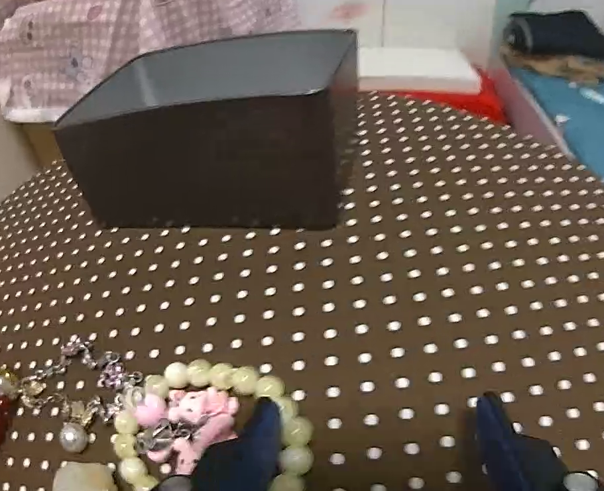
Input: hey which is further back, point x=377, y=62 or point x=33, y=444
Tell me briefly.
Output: Point x=377, y=62 is deeper.
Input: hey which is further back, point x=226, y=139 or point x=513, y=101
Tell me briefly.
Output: Point x=513, y=101 is deeper.
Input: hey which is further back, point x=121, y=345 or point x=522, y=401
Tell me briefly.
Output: Point x=121, y=345 is deeper.
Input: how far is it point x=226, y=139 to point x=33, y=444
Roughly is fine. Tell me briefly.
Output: That's roughly 15 cm.
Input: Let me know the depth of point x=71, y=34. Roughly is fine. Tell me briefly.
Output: The depth is 62 cm.
